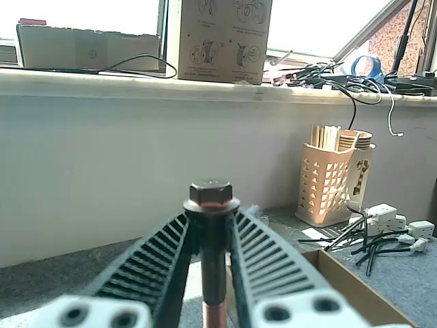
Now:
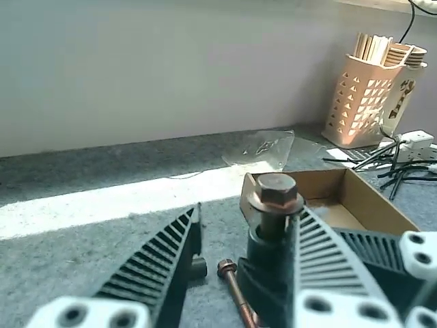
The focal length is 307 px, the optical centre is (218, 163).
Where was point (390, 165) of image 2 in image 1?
[363, 239]
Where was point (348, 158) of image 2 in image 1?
[321, 237]
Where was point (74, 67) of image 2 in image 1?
[57, 179]
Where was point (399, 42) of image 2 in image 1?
[348, 128]
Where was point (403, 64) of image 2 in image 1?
[354, 148]
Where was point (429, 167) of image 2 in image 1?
[399, 237]
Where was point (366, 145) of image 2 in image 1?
[338, 222]
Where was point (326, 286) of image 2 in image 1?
on the gripper
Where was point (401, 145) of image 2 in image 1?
[368, 220]
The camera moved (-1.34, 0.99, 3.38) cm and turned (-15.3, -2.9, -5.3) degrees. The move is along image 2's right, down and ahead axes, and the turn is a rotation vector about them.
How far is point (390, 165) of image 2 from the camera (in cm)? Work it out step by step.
Match in image 1: (363, 239)
Lens distortion: small
Corrected for the turn = (363, 239) rotated by (15.3, 2.9, 5.3) degrees = (373, 170)
Disparity in x = 373 − 390 = -17 px
Pixels from centre = 373 − 218 = 155 px
Depth = (focal length × move right − pixels from centre × move ahead) / disparity = (307 × (-1.34) − 155 × 3.38) / (-17) = (-411.38 − 523.9) / (-17) = -935.28 / (-17) = 55.0 cm
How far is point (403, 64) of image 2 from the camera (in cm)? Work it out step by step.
Match in image 1: (354, 148)
Lens distortion: small
Corrected for the turn = (354, 148) rotated by (15.3, 2.9, 5.3) degrees = (385, 76)
Disparity in x = 385 − 403 = -18 px
Pixels from centre = 385 − 218 = 167 px
Depth = (focal length × move right − pixels from centre × move ahead) / disparity = (307 × (-1.34) − 167 × 3.38) / (-18) = (-411.38 − 564.46) / (-18) = -975.84 / (-18) = 54.2 cm
